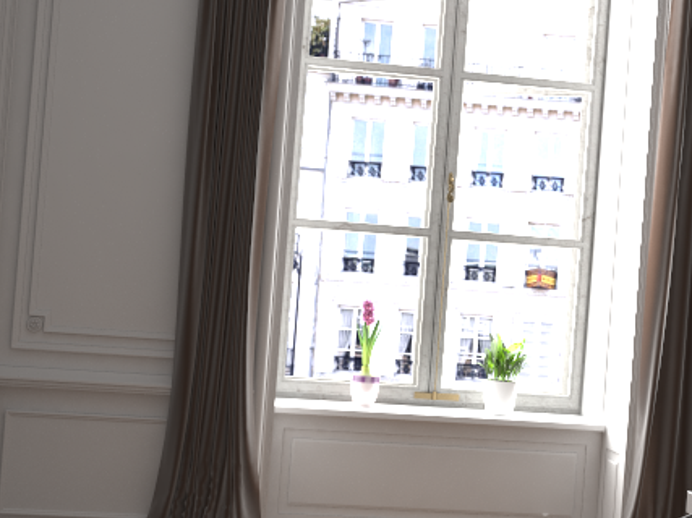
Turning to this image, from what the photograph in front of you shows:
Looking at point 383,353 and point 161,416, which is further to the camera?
point 383,353

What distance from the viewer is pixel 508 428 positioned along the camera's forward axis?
6.27 meters

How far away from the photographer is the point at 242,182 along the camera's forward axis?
5.69m

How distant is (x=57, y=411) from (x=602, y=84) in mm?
2878

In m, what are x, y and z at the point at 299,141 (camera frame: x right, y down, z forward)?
(-0.21, -0.53, 6.47)

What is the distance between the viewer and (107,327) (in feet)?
18.8

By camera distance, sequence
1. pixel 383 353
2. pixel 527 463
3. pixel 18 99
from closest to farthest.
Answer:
pixel 18 99, pixel 527 463, pixel 383 353

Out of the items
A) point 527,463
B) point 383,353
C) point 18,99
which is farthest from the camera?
point 383,353

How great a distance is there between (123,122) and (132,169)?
19 cm

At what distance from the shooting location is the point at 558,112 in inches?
372

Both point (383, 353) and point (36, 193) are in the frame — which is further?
point (383, 353)

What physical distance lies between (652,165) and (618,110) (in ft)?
1.69

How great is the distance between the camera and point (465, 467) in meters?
6.24

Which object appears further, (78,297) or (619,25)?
(619,25)

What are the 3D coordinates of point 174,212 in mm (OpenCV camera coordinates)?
(-683, -185, 5766)

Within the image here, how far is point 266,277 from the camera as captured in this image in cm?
575

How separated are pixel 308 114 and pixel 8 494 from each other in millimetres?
4250

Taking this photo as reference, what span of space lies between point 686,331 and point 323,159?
394 cm

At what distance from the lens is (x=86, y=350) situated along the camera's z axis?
571cm

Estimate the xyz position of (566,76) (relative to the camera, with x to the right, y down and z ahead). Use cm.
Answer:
(147, -121, 945)

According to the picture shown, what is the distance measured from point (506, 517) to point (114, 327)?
1.91 meters

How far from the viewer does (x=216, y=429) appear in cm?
566

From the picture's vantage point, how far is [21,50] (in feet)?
18.7
